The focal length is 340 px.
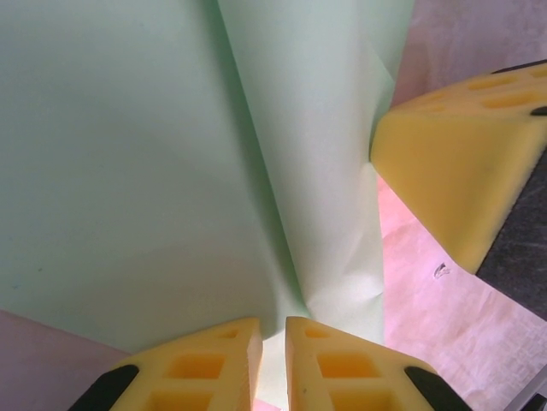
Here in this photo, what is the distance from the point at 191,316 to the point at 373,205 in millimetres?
59

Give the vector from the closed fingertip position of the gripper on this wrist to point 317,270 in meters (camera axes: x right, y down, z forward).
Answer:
(0.013, -0.017, 0.001)

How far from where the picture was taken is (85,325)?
0.065 meters

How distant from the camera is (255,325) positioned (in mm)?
84

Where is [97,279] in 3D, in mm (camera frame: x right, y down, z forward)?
(-32, 13, 63)

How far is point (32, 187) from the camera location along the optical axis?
0.173ft

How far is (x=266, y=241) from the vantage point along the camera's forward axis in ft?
0.276

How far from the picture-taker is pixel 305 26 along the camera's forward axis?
64mm

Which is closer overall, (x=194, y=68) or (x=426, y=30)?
(x=194, y=68)

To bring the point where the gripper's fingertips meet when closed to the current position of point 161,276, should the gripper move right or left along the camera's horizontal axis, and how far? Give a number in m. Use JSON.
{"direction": "left", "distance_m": 0.023}

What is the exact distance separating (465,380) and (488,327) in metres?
0.040

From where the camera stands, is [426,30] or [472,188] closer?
[472,188]

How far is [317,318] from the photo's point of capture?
0.106 meters

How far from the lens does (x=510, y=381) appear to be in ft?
0.975

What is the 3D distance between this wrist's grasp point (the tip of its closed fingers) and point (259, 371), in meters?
0.014

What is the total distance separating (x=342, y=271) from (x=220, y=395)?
55mm

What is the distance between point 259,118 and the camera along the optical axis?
7.1cm

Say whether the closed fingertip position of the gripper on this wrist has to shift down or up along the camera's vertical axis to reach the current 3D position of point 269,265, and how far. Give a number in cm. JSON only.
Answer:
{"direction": "up", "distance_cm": 2.0}

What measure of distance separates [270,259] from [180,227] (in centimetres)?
2.7

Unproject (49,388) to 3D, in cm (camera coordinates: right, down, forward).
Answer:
(-4.3, 3.5, 6.5)

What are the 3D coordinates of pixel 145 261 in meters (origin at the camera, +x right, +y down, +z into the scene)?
(-0.025, 0.011, 0.068)

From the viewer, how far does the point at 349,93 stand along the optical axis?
76 mm

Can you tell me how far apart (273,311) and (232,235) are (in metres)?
0.029

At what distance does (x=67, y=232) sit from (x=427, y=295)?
14.1 centimetres

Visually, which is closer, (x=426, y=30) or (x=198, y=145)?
(x=198, y=145)
